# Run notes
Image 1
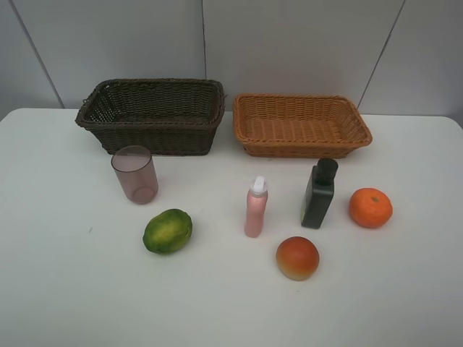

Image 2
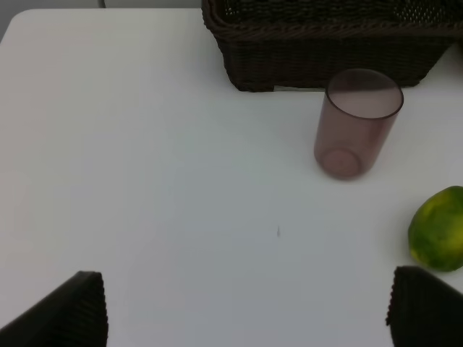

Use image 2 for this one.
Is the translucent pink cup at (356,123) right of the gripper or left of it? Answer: right
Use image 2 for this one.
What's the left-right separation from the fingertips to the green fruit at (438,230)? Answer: right by 0.156 m
